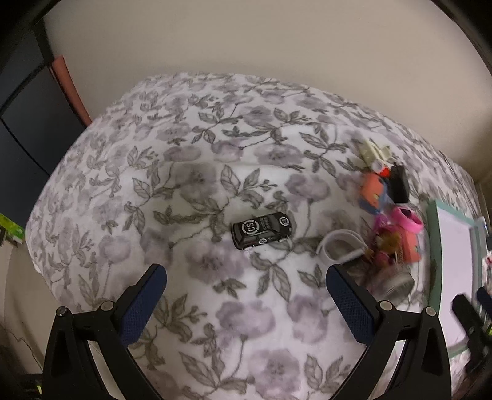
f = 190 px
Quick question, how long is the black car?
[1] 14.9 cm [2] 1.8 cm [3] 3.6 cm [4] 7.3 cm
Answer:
4
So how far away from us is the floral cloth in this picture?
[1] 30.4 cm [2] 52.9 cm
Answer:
1
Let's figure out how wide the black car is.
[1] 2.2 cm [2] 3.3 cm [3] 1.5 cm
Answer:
2
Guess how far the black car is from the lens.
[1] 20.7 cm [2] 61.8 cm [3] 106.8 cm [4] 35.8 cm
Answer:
1
